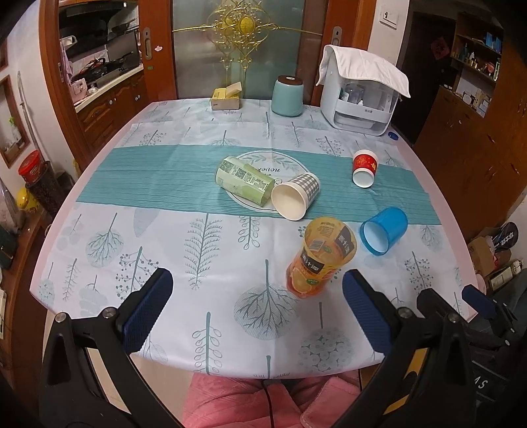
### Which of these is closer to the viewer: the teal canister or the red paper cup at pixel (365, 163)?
red paper cup

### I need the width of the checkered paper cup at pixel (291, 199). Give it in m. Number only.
0.065

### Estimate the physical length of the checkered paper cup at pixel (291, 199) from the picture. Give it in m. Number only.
0.097

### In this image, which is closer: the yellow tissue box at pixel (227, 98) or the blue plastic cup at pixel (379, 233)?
blue plastic cup

